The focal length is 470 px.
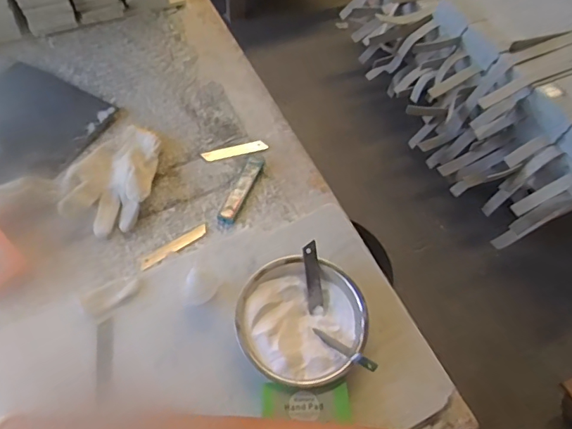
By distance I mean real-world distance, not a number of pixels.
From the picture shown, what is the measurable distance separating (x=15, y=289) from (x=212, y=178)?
29.5cm

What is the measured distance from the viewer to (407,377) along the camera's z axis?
1.875 feet

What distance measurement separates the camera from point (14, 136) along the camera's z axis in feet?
2.389

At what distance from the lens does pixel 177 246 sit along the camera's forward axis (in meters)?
0.639

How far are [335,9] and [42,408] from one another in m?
2.484

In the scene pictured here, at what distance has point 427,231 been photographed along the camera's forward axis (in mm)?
1775

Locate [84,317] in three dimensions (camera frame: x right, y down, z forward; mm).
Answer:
(-240, 122, 568)

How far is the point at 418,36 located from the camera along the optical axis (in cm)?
187.6

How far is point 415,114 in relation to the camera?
6.340 feet

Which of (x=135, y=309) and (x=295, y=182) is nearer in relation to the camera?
(x=135, y=309)

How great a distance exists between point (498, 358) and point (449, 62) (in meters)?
1.157

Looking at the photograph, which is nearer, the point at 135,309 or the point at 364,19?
the point at 135,309

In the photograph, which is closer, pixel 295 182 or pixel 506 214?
pixel 295 182

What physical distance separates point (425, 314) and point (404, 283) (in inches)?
5.15

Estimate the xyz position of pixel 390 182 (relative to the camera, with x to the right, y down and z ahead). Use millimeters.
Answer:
(430, -132, 1893)

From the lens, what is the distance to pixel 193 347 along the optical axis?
572 millimetres

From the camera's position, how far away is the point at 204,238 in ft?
2.125

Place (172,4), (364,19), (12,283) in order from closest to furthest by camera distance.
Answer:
(12,283)
(172,4)
(364,19)

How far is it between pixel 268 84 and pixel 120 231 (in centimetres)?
156.3

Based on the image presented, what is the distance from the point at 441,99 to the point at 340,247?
1.513 metres

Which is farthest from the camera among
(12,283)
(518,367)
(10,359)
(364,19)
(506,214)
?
(364,19)

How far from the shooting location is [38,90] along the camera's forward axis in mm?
775

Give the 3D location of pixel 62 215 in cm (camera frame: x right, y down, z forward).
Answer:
(-29.5, 0.1, 62.4)
